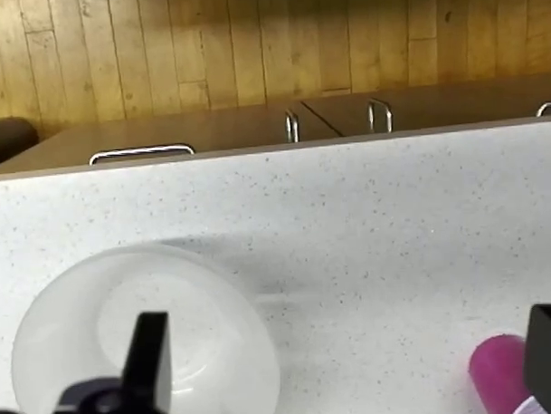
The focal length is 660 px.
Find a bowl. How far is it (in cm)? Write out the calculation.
Location: (218, 367)
Endpoints: (21, 322), (277, 354)
Size in pixels = sqrt((277 - 21)^2 + (354 - 322)^2) = 258 px
Real size ≈ 20.6 cm
Depth = focal length * real size / size in pixels = 660 * 20.6 / 258 = 52.7 cm
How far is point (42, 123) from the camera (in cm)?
139.2
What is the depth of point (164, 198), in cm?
53.6
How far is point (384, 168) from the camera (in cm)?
52.7
